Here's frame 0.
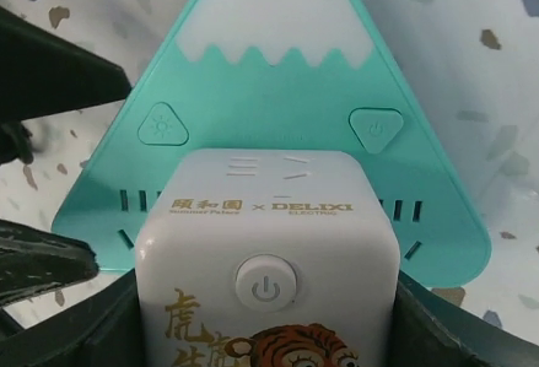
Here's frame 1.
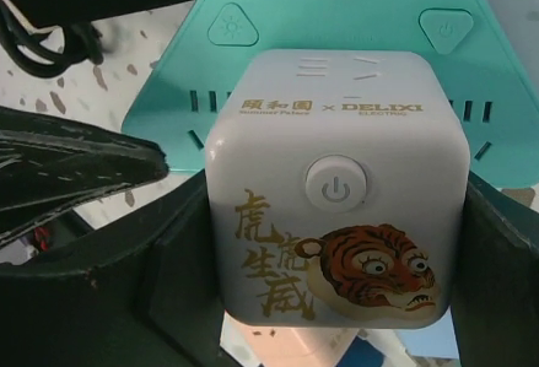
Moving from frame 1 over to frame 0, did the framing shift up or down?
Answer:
up
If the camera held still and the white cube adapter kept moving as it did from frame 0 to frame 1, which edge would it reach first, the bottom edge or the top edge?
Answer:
the top edge
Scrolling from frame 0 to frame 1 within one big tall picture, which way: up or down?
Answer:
down
